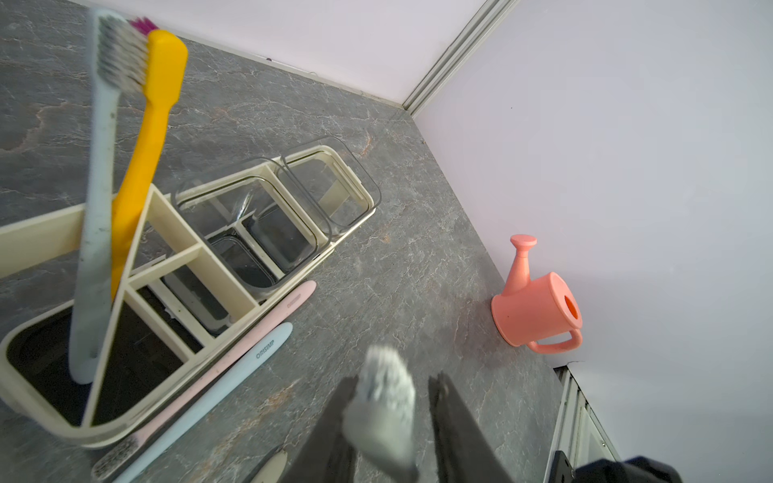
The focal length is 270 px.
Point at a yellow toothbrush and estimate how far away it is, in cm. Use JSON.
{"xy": [167, 51], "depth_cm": 9.7}
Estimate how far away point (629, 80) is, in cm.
49.7
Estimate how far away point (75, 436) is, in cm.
8.7
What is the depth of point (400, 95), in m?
0.706
